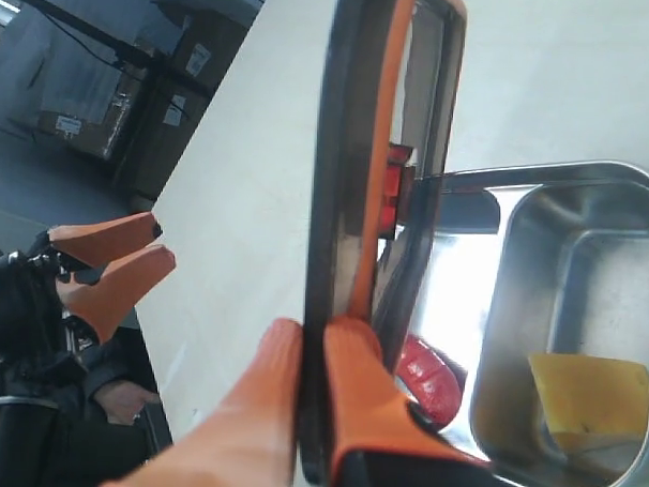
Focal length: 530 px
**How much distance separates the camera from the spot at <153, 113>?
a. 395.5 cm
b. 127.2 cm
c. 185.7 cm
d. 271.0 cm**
c. 185.7 cm

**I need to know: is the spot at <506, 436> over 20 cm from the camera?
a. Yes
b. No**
a. Yes

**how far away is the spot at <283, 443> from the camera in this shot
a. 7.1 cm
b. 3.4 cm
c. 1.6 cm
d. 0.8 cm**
a. 7.1 cm

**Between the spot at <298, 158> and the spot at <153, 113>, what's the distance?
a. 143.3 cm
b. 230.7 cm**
a. 143.3 cm

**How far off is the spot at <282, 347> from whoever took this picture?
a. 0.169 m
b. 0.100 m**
b. 0.100 m

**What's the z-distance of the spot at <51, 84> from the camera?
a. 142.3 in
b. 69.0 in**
b. 69.0 in

